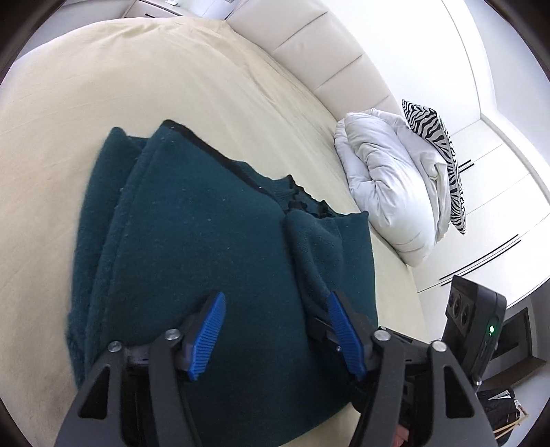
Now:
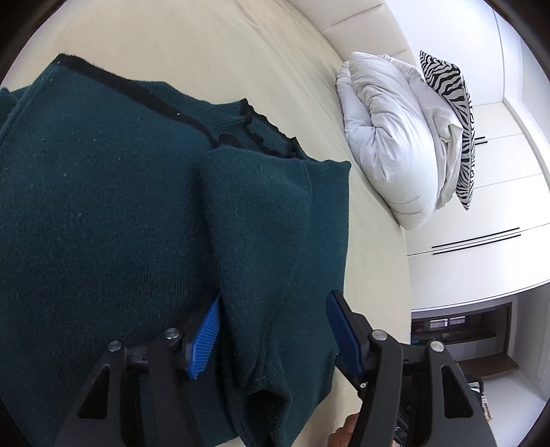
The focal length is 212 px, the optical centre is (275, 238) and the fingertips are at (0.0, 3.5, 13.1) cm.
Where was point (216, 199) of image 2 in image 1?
[300, 241]
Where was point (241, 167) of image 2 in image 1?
[307, 221]
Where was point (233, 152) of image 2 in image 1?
[301, 213]
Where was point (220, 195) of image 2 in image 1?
[302, 238]
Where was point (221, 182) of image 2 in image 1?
[300, 230]
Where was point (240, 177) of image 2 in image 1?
[309, 227]
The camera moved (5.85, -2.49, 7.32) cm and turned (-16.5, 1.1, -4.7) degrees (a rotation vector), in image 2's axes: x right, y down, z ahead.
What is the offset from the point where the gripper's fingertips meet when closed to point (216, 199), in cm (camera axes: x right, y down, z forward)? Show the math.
Same point in image 1: (300, 241)
Lens distortion: small
Without the rotation = (300, 241) rotated by (16.5, -1.1, 4.7) degrees = (299, 181)
Disparity in x = 299 − 216 = 83 px
Pixels from centre = 299 − 275 = 24 px
Depth = (focal length × move right − pixels from centre × move ahead) ÷ disparity = (212 × 5.85 − 24 × 7.32) ÷ 83 = (1240.2 − 175.68) ÷ 83 = 1064.52 ÷ 83 = 12.8 cm
Right of the camera = (x − centre x) × depth ÷ focal length = (216 − 275) × 12.8 ÷ 212 = -3.6 cm
Down from the camera = (y − centre y) × depth ÷ focal length = (199 − 238) × 12.8 ÷ 212 = -2.4 cm
From the fingertips = (right, down, depth) − fingertips = (-3.6, -2.4, 12.8) − (0.0, 3.5, 13.1) = (-3.6, -5.9, -0.3) cm
Between the fingers? no
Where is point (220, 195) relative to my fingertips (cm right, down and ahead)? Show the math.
Same point in image 1: (302, 238)
Lens distortion: small
Without the rotation = (302, 238) rotated by (16.5, -1.1, 4.7) degrees = (301, 178)
Disparity in x = 301 − 220 = 81 px
Pixels from centre = 301 − 275 = 26 px
Depth = (focal length × move right − pixels from centre × move ahead) ÷ disparity = (212 × 5.85 − 26 × 7.32) ÷ 81 = (1240.2 − 190.32) ÷ 81 = 1049.88 ÷ 81 = 13.0 cm
Right of the camera ≈ -3.5 cm
Down from the camera ≈ -2.8 cm
From the fingertips = (right, down, depth) − fingertips = (-3.5, -2.8, 13.0) − (0.0, 3.5, 13.1) = (-3.5, -6.3, -0.1) cm
Between the fingers? no
